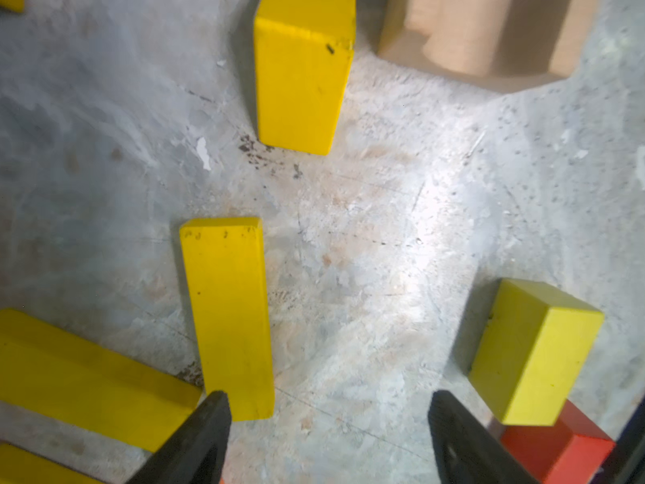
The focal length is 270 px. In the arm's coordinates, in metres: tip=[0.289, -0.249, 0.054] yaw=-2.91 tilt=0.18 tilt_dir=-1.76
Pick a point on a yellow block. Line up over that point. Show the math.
Yellow block: pixel (542, 328)
Spot straight below the gripper: (323, 323)
Gap right in the image ≈ 0.094 m
Gap up in the image ≈ 0.009 m
Image right, in the arm's axes = (cos(yaw), sin(yaw)) = (cos(-2.91), sin(-2.91)) = (-0.973, -0.230)
Image up, in the arm's axes = (-sin(yaw), cos(yaw)) = (0.230, -0.973)
Move = gap right × image right + gap up × image up = 0.094 × (-0.973, -0.230) + 0.009 × (0.230, -0.973) = (-0.089, -0.030) m
New position = tip + move = (0.289, -0.249) + (-0.089, -0.030) = (0.200, -0.279) m
Distance to move = √((-0.089)² + (-0.030)²) = 0.094 m
Lined up before the move (within 0.02 m)? 0.094 ≥ 0.02, so no
